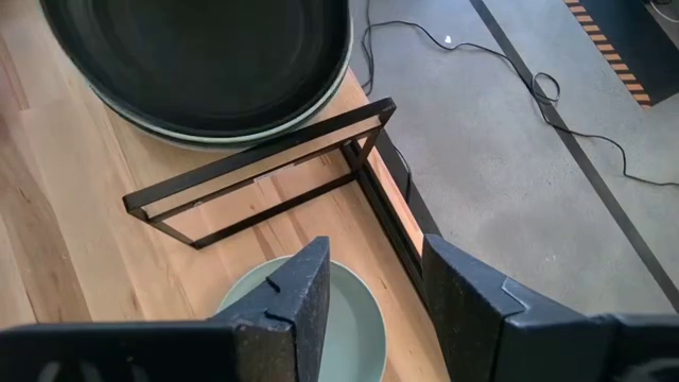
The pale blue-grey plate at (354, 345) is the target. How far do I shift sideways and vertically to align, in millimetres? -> 1 millimeter to the left, then 242 millimeters down
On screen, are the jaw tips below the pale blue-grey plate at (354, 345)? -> no
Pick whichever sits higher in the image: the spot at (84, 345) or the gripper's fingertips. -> the gripper's fingertips
